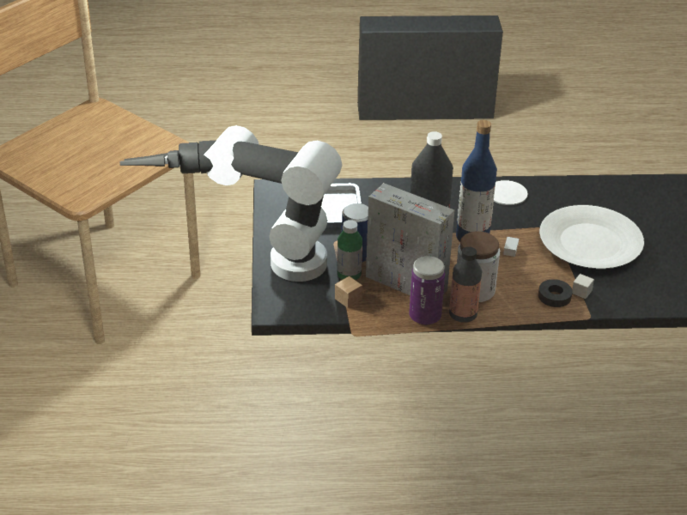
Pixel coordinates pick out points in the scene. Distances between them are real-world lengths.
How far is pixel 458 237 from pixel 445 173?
0.250 meters

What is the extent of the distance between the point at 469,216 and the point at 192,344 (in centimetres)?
107.3

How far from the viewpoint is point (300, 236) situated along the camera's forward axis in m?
2.621

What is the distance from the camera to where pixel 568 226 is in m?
2.861

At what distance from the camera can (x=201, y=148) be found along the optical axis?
9.006 ft

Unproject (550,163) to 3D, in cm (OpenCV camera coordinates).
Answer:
(70.5, -31.9, 423.6)

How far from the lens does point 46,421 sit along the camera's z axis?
3.257 m

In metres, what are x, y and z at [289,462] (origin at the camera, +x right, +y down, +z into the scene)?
(-0.136, 0.519, 3.162)

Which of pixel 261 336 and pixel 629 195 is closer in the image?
pixel 629 195

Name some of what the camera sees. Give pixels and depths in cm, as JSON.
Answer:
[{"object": "bottle", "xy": [477, 185], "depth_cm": 270.2}]

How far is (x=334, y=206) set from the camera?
9.549 ft

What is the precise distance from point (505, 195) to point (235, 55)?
6.844 ft

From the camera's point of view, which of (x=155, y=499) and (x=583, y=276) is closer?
(x=583, y=276)

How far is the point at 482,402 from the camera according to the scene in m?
3.338

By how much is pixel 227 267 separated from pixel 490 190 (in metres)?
1.260

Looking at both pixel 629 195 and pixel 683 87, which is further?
pixel 683 87

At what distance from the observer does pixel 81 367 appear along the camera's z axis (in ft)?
11.215

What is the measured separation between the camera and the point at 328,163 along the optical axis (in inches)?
100.38
